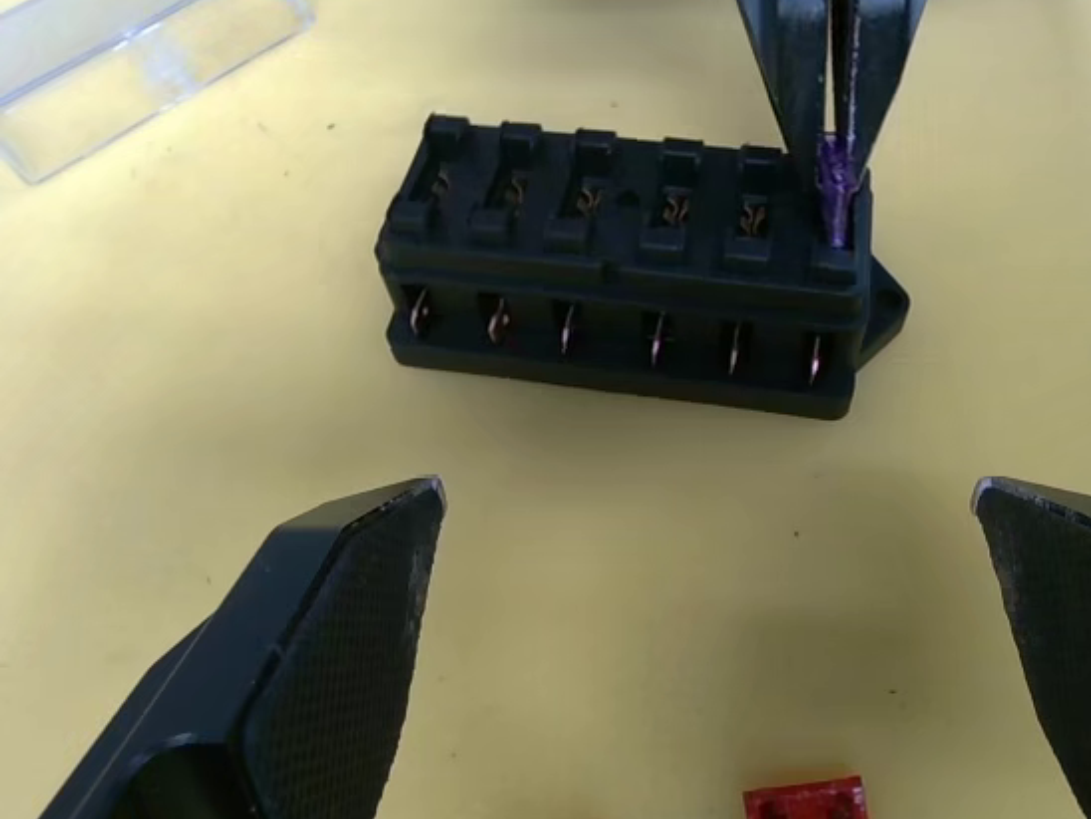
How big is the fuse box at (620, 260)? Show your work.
True size ≈ 10.0 cm
Opposite edges: (382, 230), (906, 297)
Size in pixels = √((906 − 382)² + (297 − 230)²) = 528 px
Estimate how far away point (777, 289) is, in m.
0.130
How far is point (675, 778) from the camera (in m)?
0.120
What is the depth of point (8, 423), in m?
0.156
